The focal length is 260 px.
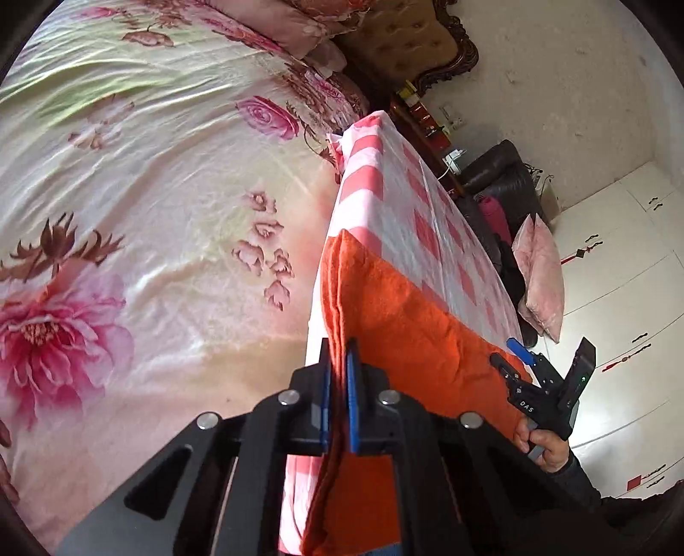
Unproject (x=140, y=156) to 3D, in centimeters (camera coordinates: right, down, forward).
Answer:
(-20.8, -13.1, 19.2)

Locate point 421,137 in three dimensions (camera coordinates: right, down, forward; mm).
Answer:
(340, -609, 957)

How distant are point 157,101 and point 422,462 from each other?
1.356ft

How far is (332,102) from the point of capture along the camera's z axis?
66.5 cm

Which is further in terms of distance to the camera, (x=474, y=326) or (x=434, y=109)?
(x=434, y=109)

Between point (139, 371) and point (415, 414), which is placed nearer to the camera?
point (415, 414)

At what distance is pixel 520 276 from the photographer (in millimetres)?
1014

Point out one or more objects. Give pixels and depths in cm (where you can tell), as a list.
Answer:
- floral bedspread (150, 214): 19.2 cm
- pink-and-white checked cloth (428, 214): 34.0 cm
- orange pants (419, 338)
- pink cushion (539, 274): 102.4 cm

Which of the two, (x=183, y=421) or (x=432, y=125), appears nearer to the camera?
(x=183, y=421)

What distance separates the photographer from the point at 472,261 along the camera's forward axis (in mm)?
449

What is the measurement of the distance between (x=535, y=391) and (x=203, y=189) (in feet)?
1.49

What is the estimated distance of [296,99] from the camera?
1.611 ft

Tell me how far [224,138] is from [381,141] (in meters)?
0.22

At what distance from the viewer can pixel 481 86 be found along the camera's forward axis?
1.02 metres

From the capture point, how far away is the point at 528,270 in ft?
3.58

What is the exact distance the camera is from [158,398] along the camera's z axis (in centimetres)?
14.7

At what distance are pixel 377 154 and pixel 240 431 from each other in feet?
1.03

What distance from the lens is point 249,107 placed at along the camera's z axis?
35.6 cm
